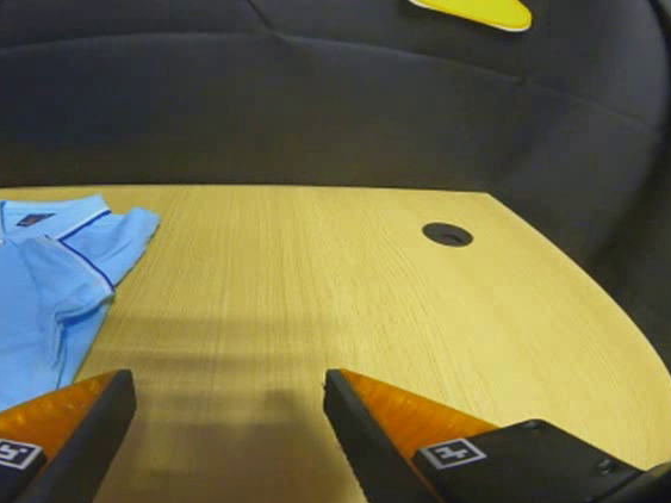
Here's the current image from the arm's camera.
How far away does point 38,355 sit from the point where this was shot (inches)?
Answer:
I'd say 7.1 inches.
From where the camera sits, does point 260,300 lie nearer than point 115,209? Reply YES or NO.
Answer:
YES
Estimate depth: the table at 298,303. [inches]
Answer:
The camera is 12.1 inches from the table at 298,303.
